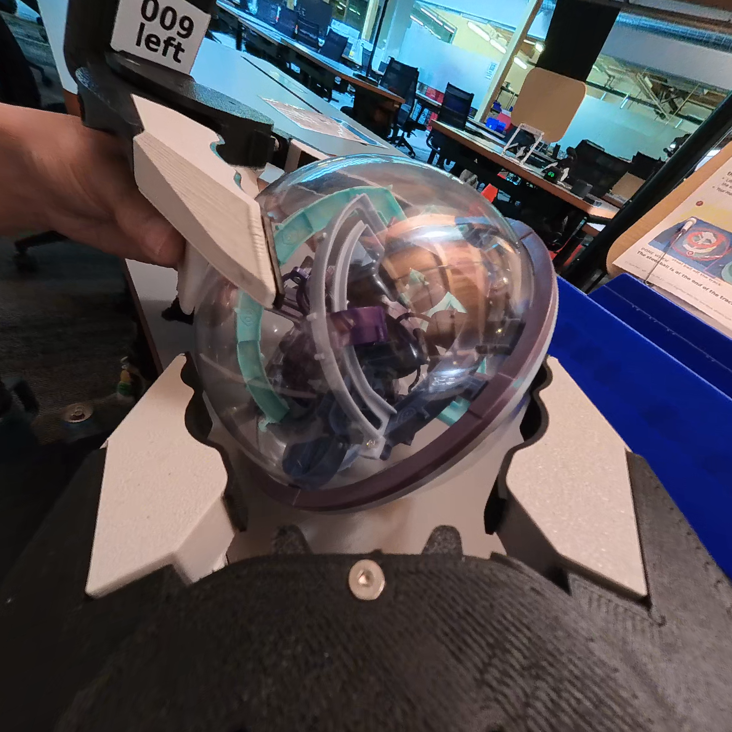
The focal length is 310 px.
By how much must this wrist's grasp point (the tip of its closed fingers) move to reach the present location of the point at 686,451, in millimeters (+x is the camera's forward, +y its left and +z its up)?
(87, -250, -81)

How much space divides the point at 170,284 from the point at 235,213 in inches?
8.30

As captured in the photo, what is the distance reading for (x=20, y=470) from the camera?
19.5cm

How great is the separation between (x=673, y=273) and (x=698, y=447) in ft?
0.877

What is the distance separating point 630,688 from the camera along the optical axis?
0.040m

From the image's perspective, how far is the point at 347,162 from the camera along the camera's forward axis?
0.379ft

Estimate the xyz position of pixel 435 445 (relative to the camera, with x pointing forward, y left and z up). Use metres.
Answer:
(0.092, -0.021, -0.024)

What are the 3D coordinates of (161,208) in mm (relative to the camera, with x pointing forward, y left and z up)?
(89, 59, 46)

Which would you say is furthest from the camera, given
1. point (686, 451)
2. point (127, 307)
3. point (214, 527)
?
point (127, 307)

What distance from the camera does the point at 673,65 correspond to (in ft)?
14.867

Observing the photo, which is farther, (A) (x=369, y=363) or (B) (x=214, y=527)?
(A) (x=369, y=363)

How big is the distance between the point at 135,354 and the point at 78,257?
917 mm

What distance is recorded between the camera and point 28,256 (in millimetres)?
1139

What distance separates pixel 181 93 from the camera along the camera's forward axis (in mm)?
125

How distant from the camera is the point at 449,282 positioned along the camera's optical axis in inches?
4.01

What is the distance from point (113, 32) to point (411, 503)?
0.271 metres

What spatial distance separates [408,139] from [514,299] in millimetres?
6134

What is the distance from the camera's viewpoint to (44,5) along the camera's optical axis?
0.715 m

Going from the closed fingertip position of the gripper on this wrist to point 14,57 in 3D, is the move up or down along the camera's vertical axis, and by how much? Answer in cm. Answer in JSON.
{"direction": "up", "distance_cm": 75.2}

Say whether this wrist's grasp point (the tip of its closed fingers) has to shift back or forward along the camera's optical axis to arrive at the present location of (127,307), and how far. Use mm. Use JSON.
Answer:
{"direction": "forward", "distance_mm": 976}

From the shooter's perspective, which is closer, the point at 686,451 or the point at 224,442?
the point at 224,442

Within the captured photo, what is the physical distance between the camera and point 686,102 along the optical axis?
14.711 ft

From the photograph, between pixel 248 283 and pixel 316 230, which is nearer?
pixel 248 283

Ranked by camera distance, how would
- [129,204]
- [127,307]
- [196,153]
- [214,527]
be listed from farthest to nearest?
[127,307] > [129,204] > [196,153] > [214,527]

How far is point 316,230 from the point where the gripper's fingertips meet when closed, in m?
0.060

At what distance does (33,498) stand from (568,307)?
41.4 cm

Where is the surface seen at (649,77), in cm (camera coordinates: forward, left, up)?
(470.3, -434.1, 442.2)
